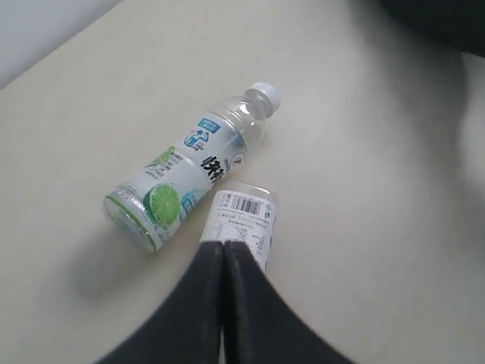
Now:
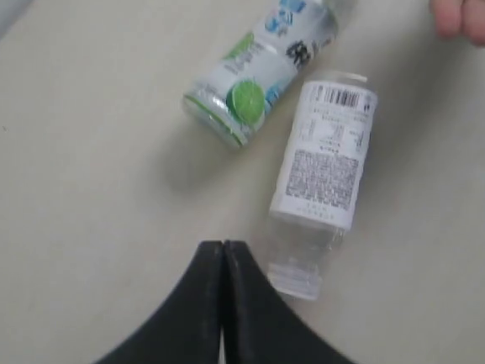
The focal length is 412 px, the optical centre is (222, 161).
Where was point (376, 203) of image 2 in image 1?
hidden
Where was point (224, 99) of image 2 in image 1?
[142, 200]
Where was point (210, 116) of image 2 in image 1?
[127, 215]
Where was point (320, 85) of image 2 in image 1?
[229, 193]
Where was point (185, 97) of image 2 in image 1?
[106, 197]
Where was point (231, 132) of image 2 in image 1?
[147, 233]
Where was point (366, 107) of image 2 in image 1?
[267, 214]
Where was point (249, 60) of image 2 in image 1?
[168, 168]
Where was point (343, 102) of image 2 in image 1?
[247, 209]
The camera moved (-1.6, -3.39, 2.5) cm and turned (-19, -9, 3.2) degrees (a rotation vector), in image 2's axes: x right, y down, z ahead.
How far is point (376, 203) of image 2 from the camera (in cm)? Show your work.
Match in image 1: hidden, so can't triangulate
Estimated depth ~ 35.6 cm
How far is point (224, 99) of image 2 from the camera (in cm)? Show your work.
Match in image 1: (142, 200)
Lens distortion: small
Corrected for the turn = (142, 200) rotated by (19, 9, -3.2) degrees = (206, 64)
Disparity in y = 64 - 99 = -35 px
Pixels from centre = 64 - 161 = -97 px
Depth = (focal length * move down - pixels from centre * move ahead) / disparity = (412 * (-3.39) - (-97) * 2.5) / (-35) = (-1396.68 - (-242.5)) / (-35) = -1154.18 / (-35) = 33.0 cm
